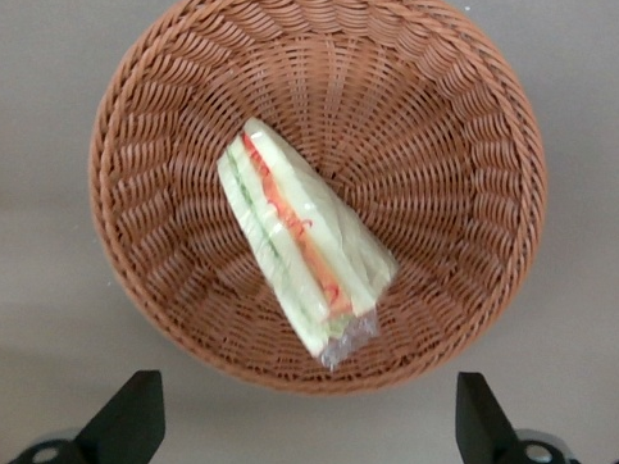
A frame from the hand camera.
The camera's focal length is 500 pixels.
depth of the basket at (168,72):
31.0 cm
farthest of the spot at (101,376) and the spot at (392,44):
the spot at (101,376)
which farther the spot at (478,405) or the spot at (178,437):
the spot at (178,437)
sensor-to-spot at (178,253) distance:
38.1 cm
the spot at (163,449) distance to camera:
48.7 cm
lens-to-spot at (80,367) distance:
45.7 cm
